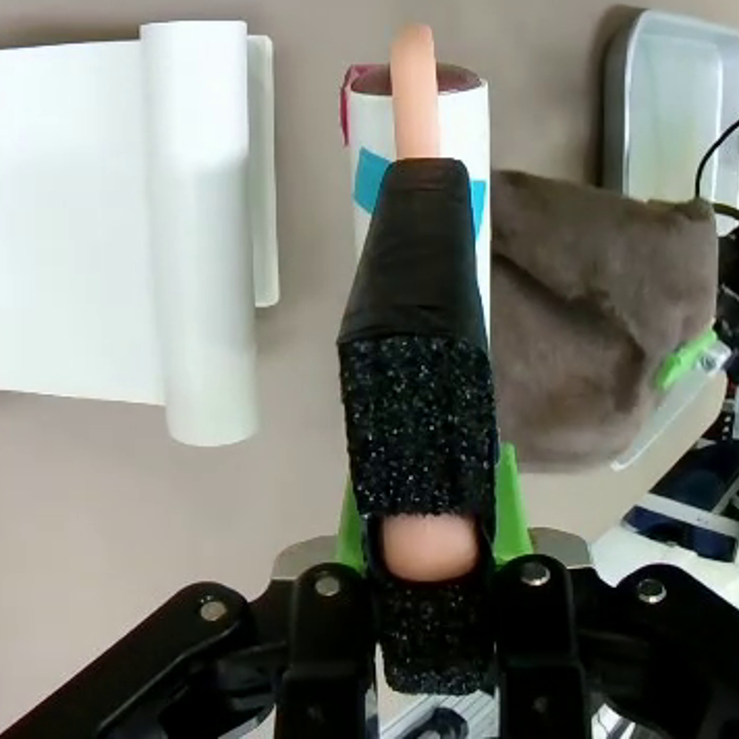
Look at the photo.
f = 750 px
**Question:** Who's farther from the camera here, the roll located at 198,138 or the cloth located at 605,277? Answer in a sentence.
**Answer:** Between the roll located at 198,138 and the cloth located at 605,277, the one lying at greater depth is the cloth.

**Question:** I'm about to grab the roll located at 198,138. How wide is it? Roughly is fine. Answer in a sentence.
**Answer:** The true width of the roll located at 198,138 is 25 millimetres.

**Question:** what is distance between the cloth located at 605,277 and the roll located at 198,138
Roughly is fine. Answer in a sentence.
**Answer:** In the real scene, the cloth located at 605,277 and the roll located at 198,138 are separated by 197 millimetres, point to point.

